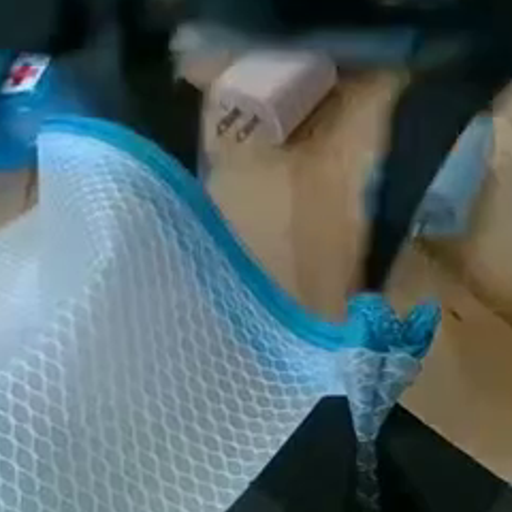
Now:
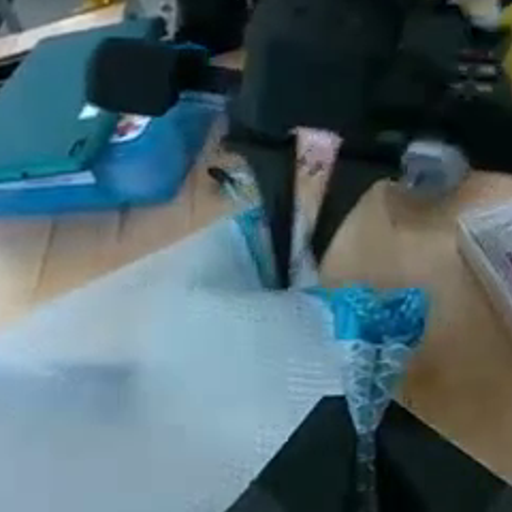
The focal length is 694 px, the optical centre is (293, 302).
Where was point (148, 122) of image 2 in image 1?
[47, 65]
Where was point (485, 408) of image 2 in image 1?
hidden
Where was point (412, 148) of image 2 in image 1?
moved
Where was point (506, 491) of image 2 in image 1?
on the gripper
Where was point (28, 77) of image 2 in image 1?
out of view
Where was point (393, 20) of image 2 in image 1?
moved
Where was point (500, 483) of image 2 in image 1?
on the gripper
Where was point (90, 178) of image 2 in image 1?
out of view
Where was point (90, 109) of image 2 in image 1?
out of view
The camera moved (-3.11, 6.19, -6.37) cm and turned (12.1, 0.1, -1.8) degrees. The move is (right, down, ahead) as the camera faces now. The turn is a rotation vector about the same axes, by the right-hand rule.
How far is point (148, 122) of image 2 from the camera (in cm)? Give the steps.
Match in image 1: (47, 65)
Lens distortion: small
Corrected for the turn = (47, 65) rotated by (-12.1, -0.1, 1.8) degrees = (62, 213)
Shift in y = 213 - 122 = 91 px
Pixels from centre = 213 - 302 = -89 px
Depth = (focal length * move down - pixels from centre * move ahead) / shift = (694 * 6.19 - (-89) * (-6.37)) / 91 = (4295.86 - 566.93) / 91 = 3728.93 / 91 = 41.0 cm
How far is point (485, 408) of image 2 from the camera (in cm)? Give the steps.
Match in image 1: hidden, so can't triangulate
Estimated depth: about 27.7 cm
